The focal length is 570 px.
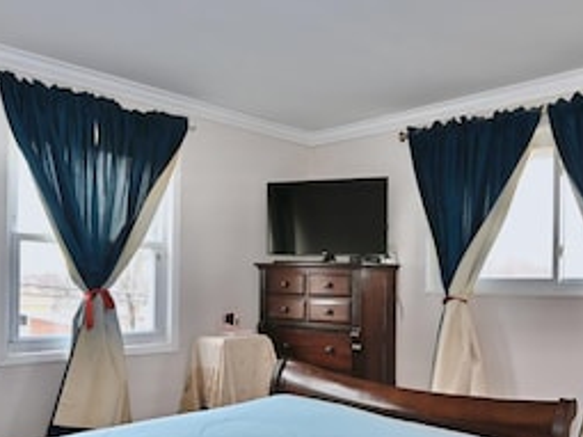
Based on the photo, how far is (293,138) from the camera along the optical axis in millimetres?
4580

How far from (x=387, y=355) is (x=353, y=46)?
6.46 ft

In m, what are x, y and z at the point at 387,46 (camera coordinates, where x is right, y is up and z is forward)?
(0.51, 0.84, 2.94)

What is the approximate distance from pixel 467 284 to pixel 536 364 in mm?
620

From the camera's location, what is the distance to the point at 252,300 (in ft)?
14.2

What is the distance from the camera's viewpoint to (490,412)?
195 cm

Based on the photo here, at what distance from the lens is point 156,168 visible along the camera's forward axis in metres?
3.71

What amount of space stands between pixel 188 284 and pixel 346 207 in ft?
3.88

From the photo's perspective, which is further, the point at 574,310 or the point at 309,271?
the point at 309,271

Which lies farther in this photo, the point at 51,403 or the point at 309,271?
the point at 309,271

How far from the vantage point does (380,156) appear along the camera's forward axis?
4.15 metres

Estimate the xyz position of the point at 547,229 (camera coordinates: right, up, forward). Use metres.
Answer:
(1.52, -0.08, 3.20)

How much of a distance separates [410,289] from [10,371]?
2390mm

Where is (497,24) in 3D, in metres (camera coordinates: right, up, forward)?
(0.95, 0.87, 2.61)

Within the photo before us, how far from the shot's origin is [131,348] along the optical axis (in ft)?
12.0

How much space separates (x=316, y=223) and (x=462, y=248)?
1.09m

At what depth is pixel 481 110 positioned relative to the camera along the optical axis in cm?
356

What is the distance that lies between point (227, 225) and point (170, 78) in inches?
42.3

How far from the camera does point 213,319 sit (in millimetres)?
4063

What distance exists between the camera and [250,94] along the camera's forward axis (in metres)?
3.81

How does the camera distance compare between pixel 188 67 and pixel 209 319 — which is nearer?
pixel 188 67
